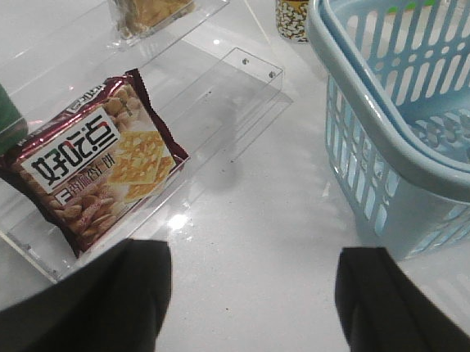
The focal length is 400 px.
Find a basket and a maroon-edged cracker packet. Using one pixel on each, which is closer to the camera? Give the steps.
Basket: at (399, 147), depth ≈ 24.1 cm
Maroon-edged cracker packet: at (107, 153), depth ≈ 36.3 cm
Depths: 24.1 < 36.3
Answer: basket
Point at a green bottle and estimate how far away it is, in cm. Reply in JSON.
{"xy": [11, 126], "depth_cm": 33.3}
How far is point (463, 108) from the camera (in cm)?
49.2
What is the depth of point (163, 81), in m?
0.54
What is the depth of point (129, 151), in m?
0.38
